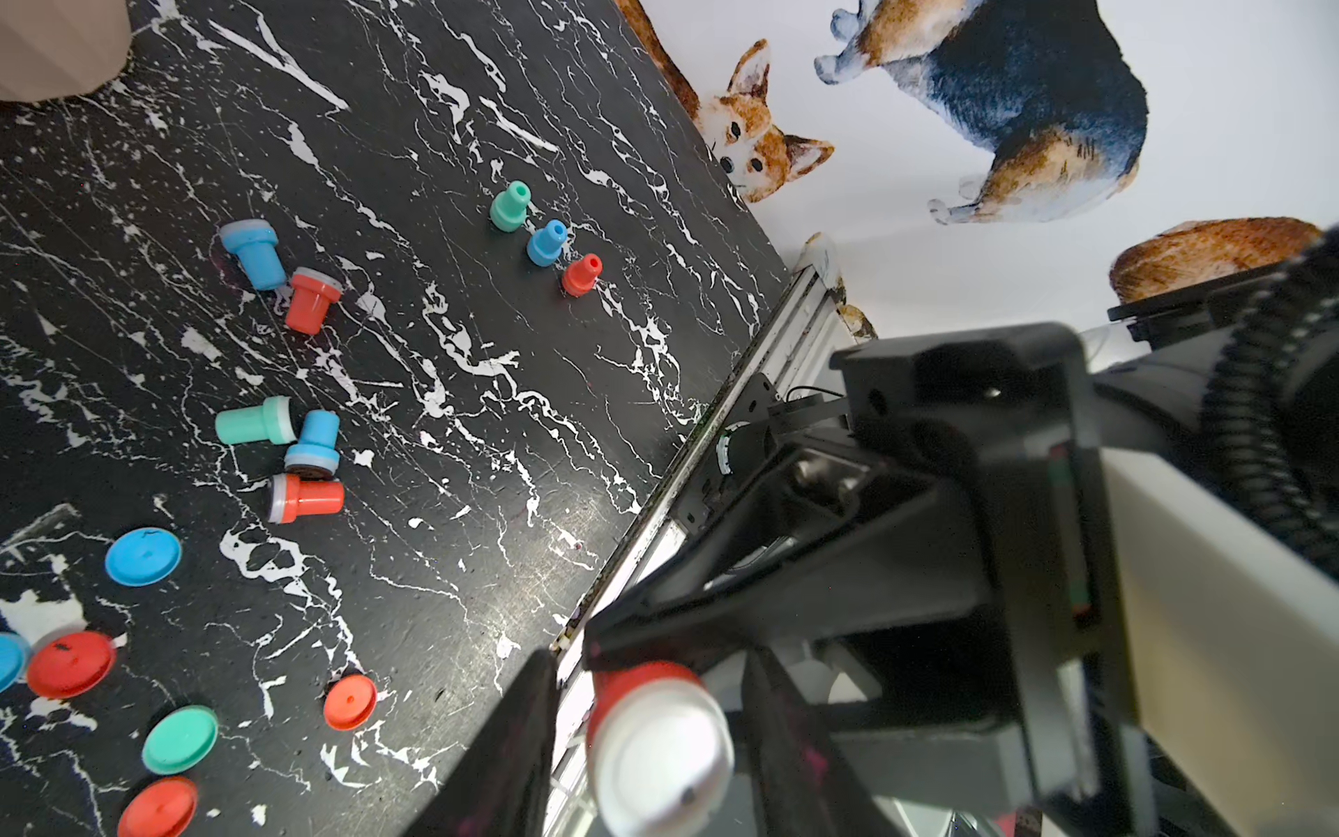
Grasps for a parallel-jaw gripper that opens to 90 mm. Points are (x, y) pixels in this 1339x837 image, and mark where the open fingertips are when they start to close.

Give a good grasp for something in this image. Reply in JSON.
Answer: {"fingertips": [[213, 273], [303, 256]]}

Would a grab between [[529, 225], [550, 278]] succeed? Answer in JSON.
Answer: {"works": true}

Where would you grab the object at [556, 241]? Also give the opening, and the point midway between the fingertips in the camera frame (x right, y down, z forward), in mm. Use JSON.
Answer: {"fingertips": [[517, 252], [565, 247]], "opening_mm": 46, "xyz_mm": [-96, -127, 399]}

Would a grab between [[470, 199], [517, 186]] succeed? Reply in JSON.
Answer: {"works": false, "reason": "slips"}

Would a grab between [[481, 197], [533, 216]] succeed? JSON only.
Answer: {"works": true}

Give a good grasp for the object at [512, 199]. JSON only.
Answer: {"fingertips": [[484, 210], [529, 219]]}

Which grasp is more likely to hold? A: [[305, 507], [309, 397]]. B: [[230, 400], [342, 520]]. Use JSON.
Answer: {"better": "B", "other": "finger_hits_object"}

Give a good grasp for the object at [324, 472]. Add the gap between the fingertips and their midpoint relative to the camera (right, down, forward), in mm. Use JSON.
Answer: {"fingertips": [[244, 478], [362, 428]], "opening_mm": 63, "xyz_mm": [-211, 24, 284]}

